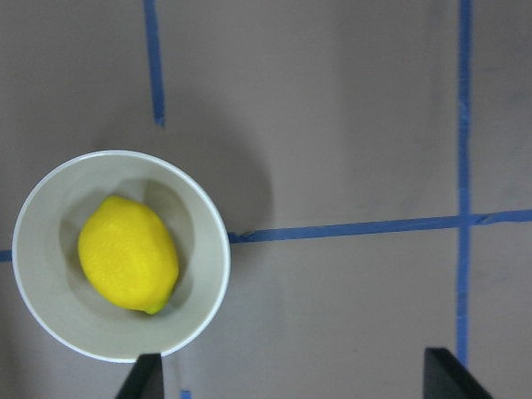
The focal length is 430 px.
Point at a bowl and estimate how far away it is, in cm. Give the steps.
Pixel: (103, 331)
Opposite edges: (12, 256), (229, 256)
Span in the image = 229 - 12 = 217 px
Actual span: about 15.1 cm
Depth = focal length * actual span / span in the image = 430 * 15.1 / 217 = 29.9 cm
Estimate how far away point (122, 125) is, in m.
0.348
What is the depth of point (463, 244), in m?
0.358
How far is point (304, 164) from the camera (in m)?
0.350
